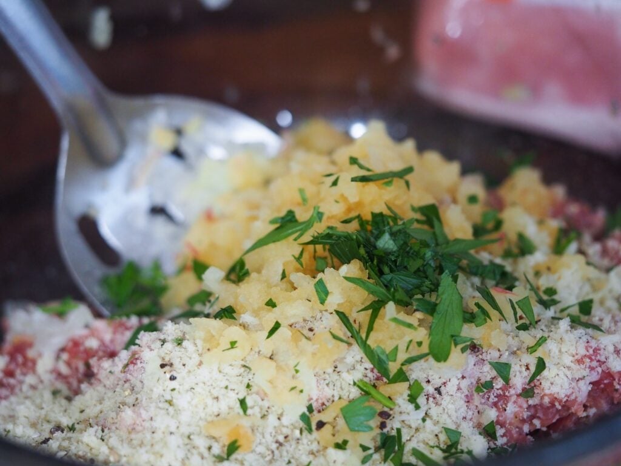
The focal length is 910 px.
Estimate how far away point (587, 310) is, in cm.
23.8
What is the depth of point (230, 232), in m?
0.272
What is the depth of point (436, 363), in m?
0.214
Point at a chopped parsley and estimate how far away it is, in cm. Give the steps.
Location: (446, 319)
Edges: (439, 361), (447, 272)
Size in pixels = √((447 − 439)² + (361 − 272)²) = 89 px
Physical size ≈ 2.1 cm
Depth = focal length × physical size ÷ size in pixels = 910 × 2.1 ÷ 89 = 21.5 cm
